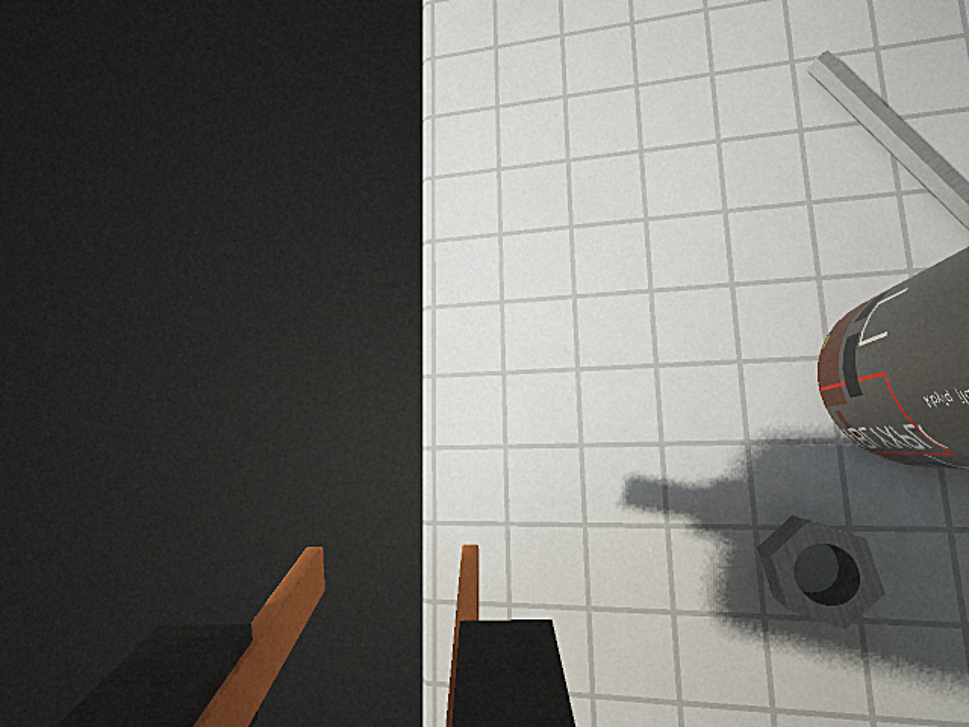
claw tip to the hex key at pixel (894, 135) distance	198 mm
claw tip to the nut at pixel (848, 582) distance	134 mm
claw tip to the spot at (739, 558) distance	116 mm
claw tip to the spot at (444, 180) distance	151 mm
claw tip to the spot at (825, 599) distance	129 mm
